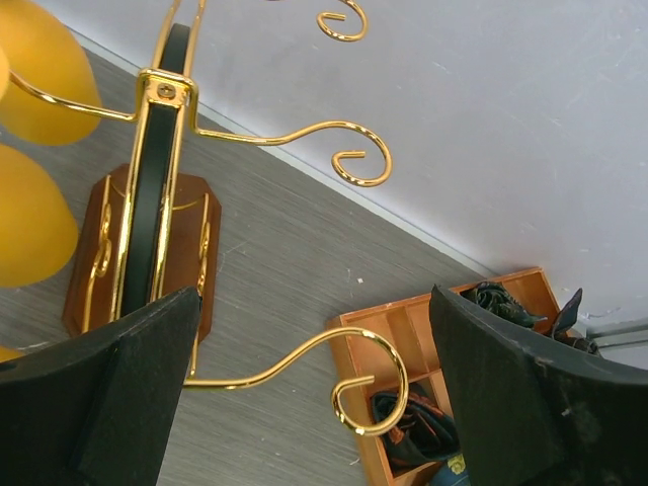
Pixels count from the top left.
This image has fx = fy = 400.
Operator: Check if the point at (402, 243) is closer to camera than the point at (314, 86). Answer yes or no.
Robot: No.
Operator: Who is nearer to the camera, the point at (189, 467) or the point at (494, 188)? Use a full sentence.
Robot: Looking at the point at (189, 467) and the point at (494, 188), what sits nearer the lens is the point at (189, 467).
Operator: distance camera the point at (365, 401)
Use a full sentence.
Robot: The estimated depth of the point at (365, 401) from the camera is 412 mm.
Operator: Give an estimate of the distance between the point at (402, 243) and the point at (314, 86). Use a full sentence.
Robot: Measured point to point, the point at (402, 243) and the point at (314, 86) are 244 mm apart.
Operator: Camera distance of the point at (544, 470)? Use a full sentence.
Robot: By my estimate, the point at (544, 470) is 76 mm from the camera.
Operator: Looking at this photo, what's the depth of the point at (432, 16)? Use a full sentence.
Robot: Seen from the camera, the point at (432, 16) lies at a depth of 352 mm.
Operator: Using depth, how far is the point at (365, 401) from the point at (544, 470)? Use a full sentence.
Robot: The distance of the point at (365, 401) from the point at (544, 470) is about 356 mm.
